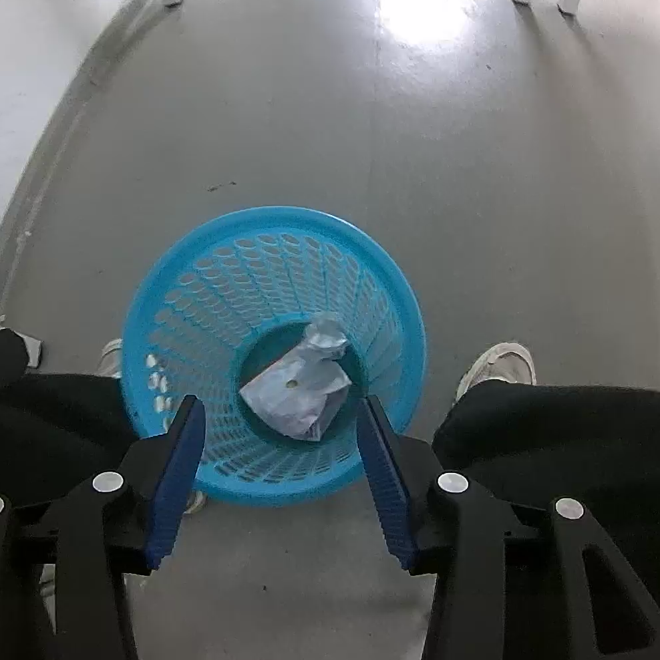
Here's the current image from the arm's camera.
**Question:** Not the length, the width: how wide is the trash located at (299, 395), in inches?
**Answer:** Approximately 5.8 in

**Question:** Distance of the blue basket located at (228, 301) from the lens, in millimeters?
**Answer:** Approximately 488 mm

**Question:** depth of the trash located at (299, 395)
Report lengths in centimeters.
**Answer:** Approximately 52.9 cm

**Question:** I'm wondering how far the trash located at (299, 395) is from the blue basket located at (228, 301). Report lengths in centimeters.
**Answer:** Approximately 15.5 cm

